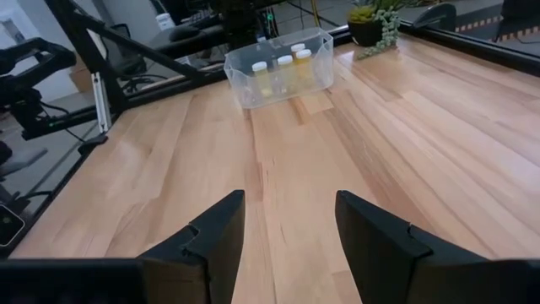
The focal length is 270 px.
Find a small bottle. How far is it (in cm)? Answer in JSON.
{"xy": [259, 67], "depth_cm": 49.0}
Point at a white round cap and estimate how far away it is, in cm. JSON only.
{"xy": [285, 59], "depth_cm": 48.9}
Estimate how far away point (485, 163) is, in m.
0.271
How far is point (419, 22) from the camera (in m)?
0.591
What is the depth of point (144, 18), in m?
3.997
